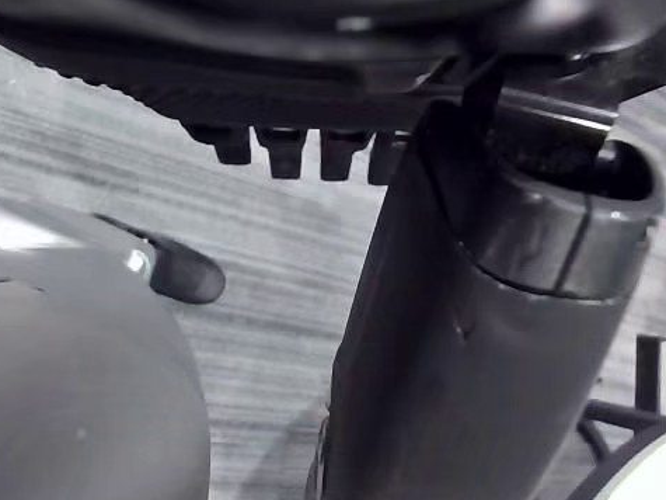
Input: How far away does point [368, 416] sit from the point where this was shot (metres)? Reply in plain English.
Output: Depth: 0.070 meters.
Input: If you measured straight from point [243, 110] to point [659, 386] with a ruler, what would you get (metres)? Reply in plain English.
Output: The distance is about 1.150 meters.
Input: Looking at this photo, is point [659, 386] farther from the camera than point [502, 488]? (Y/N)
Output: Y
Input: Can you tell how far point [243, 110] is from the camera (metres)? Reply in plain English.
Output: The camera is 0.074 meters from point [243, 110].
Input: Tell me the distance between the camera and point [387, 229]. Measure in metres. Reply in plain English.
Output: Point [387, 229] sits about 0.064 meters away.
Input: Point [645, 290] is how far from the camera (metres)? Reply in plain English.
Output: The depth is 1.011 meters.
Input: What is the distance between the camera and point [638, 381] (metres)? Reply in plain English.
Output: Depth: 0.953 meters.
